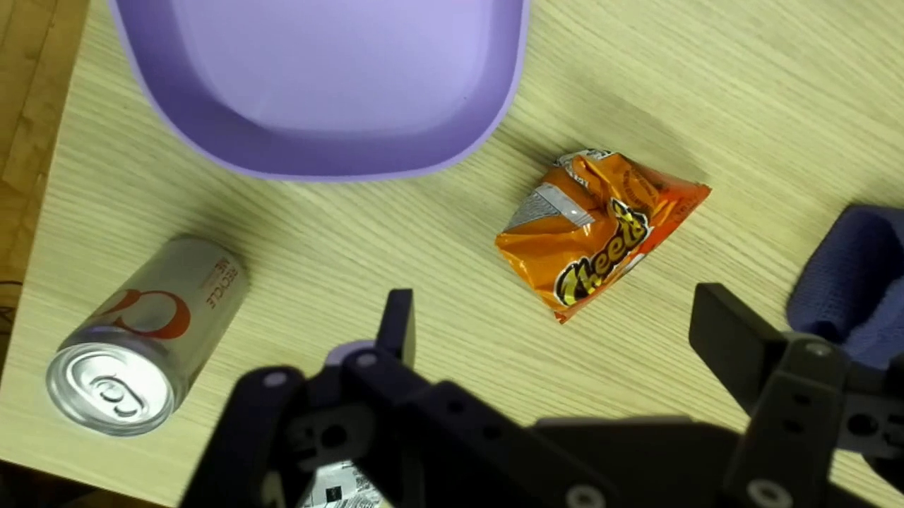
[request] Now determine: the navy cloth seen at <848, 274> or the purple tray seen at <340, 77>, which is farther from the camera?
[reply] navy cloth
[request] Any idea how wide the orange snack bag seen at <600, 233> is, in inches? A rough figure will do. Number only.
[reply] 3
